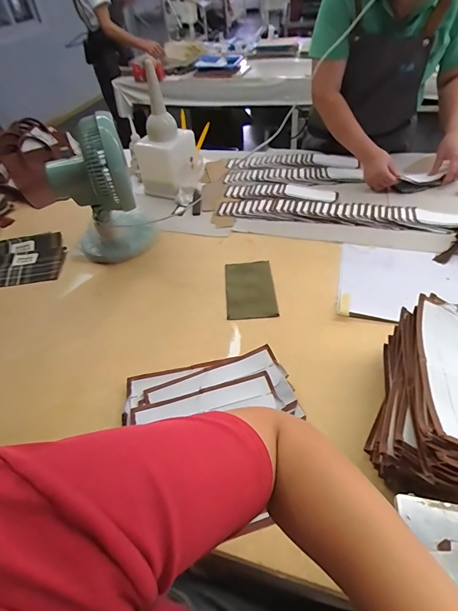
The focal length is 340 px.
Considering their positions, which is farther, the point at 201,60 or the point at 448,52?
the point at 201,60

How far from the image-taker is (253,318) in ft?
2.368

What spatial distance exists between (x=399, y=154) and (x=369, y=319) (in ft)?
2.662

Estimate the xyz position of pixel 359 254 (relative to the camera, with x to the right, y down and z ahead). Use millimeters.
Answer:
(322, -126, 839)

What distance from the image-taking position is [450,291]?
0.750 meters

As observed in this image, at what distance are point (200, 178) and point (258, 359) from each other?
0.856 metres

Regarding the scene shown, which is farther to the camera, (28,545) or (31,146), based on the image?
(31,146)

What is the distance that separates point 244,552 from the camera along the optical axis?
428mm

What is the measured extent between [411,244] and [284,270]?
340mm

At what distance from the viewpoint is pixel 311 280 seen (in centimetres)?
78.5

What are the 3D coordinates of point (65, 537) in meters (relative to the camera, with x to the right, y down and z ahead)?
(-0.071, 0.100, 0.147)

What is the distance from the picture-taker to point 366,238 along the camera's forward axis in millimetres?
898

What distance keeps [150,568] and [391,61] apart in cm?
124.0

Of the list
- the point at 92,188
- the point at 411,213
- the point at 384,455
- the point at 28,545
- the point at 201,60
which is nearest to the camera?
the point at 28,545

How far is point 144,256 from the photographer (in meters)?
0.916

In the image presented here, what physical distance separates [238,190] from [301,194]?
0.207 metres

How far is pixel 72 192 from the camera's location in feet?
2.830

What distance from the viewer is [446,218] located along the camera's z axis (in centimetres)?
88.8

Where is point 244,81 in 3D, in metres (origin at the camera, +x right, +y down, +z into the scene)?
(0.112, -1.566, 2.381)

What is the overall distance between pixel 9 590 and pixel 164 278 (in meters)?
0.786

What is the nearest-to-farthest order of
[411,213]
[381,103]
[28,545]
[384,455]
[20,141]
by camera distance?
[28,545] → [384,455] → [411,213] → [381,103] → [20,141]

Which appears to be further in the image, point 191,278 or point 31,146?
point 31,146

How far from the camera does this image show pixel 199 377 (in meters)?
0.592
